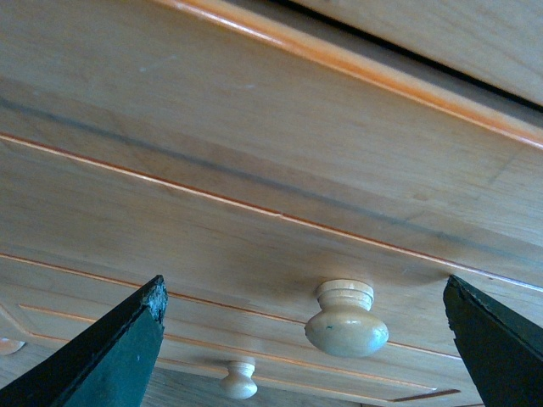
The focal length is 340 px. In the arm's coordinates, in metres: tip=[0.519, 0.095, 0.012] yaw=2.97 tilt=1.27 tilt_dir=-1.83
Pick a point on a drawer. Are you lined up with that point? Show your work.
Drawer: pixel (213, 255)
Spot straight below the gripper: (298, 283)
Offset right in the image ≈ -0.026 m
Offset up in the image ≈ 0.007 m
Image right, in the arm's axes = (cos(yaw), sin(yaw)) = (cos(2.97), sin(2.97)) = (-0.985, 0.171)
Image up, in the arm's axes = (-sin(yaw), cos(yaw)) = (-0.171, -0.985)
Move = offset right * image right + offset up * image up = -0.026 * (-0.985, 0.171) + 0.007 * (-0.171, -0.985) = (0.024, -0.011) m
New position = tip + move = (0.519, 0.095) + (0.024, -0.011) = (0.543, 0.084) m
Distance to move = sqrt(0.024^2 + (-0.011)^2) = 0.026 m
Lined up (within 0.02 m)? 0.026 >= 0.02, so no
